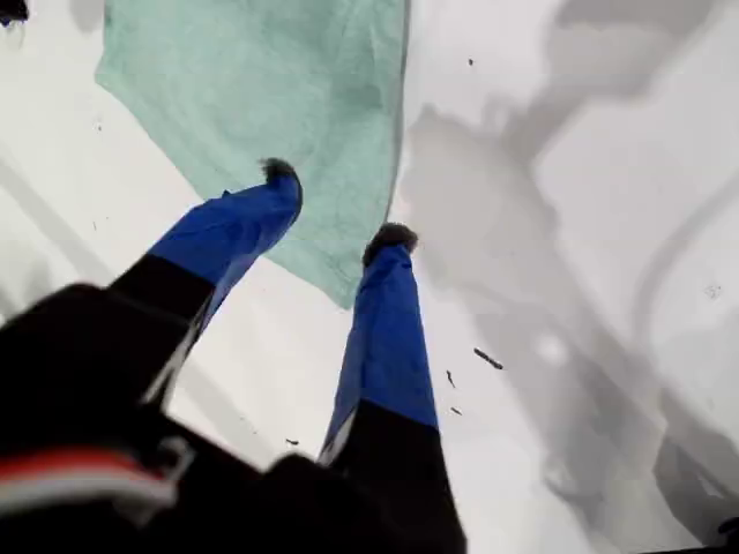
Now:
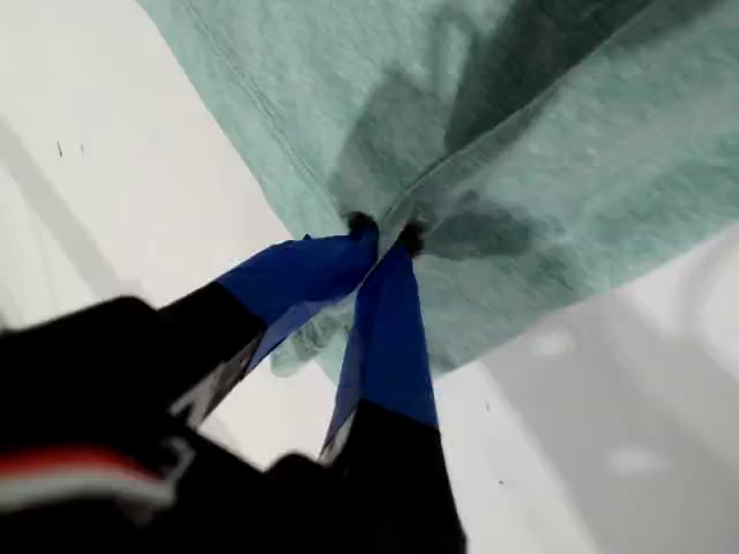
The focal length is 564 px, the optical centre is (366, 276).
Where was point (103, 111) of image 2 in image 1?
[137, 154]
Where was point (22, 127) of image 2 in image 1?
[90, 185]
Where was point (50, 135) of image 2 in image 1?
[106, 182]
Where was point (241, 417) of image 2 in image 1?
[220, 339]
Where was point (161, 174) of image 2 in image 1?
[167, 178]
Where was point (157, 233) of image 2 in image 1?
[165, 218]
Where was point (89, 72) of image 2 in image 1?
[130, 134]
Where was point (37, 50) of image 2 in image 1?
[103, 133]
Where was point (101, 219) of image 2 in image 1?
[133, 225]
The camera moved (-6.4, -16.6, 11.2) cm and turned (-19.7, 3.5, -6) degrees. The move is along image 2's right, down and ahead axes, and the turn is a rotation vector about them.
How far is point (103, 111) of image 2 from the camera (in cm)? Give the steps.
Same point in image 1: (137, 154)
Lens distortion: small
Without the rotation = (137, 154) rotated by (19.7, -3.5, 6) degrees = (82, -115)
Parallax in y = -115 - 111 = -226 px
Pixels from centre = -115 - 276 = -391 px
Depth = (focal length * move down - pixels from centre * move ahead) / parallax = (564 * (-16.6) - (-391) * 11.2) / (-226) = (-9362.4 - (-4379.2)) / (-226) = -4983.2 / (-226) = 22.0 cm
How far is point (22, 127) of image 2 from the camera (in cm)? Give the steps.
Same point in image 1: (90, 185)
Lens distortion: small
Without the rotation = (90, 185) rotated by (19.7, -3.5, 6) degrees = (27, -80)
Parallax in y = -80 - 127 = -207 px
Pixels from centre = -80 - 276 = -356 px
Depth = (focal length * move down - pixels from centre * move ahead) / parallax = (564 * (-16.6) - (-356) * 11.2) / (-207) = (-9362.4 - (-3987.2)) / (-207) = -5375.2 / (-207) = 26.0 cm
